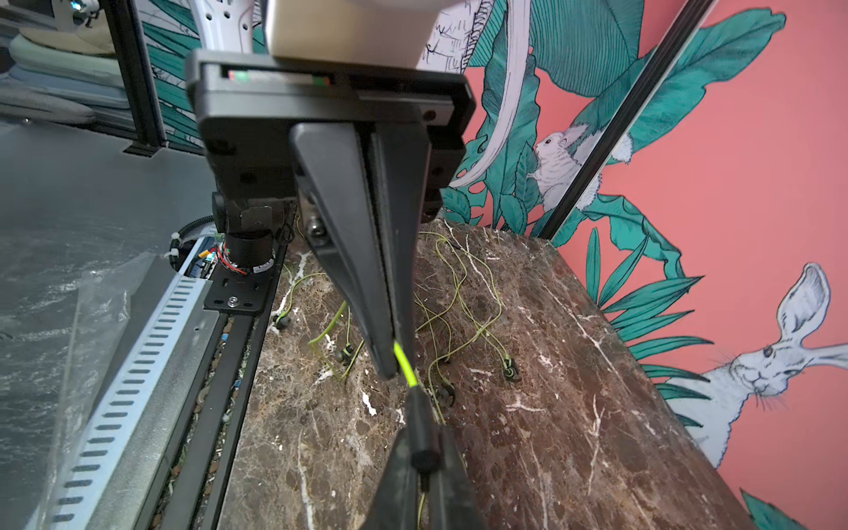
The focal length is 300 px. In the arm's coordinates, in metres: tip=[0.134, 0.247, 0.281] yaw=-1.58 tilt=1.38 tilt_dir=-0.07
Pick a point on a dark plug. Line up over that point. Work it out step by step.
Dark plug: pixel (420, 422)
Going straight down, the gripper lands at: (422, 441)
Error right in the picture ≈ -0.007 m
Error up in the picture ≈ -0.002 m
Picture right, in the arm's axes = (cos(yaw), sin(yaw)) = (cos(-1.58), sin(-1.58)) = (-0.009, -1.000)
Picture up, in the arm's axes = (-sin(yaw), cos(yaw)) = (1.000, -0.009)
Move = error right · picture right + error up · picture up = -0.007 · (-0.009, -1.000) + (-0.002) · (1.000, -0.009) = (-0.002, 0.007) m
New position = tip + move = (0.134, 0.247) + (-0.002, 0.007) = (0.132, 0.254) m
Distance to move = √((-0.002)² + 0.007²) = 0.007 m
Lined up to begin with (within 0.02 m)? 0.007 < 0.02, so yes
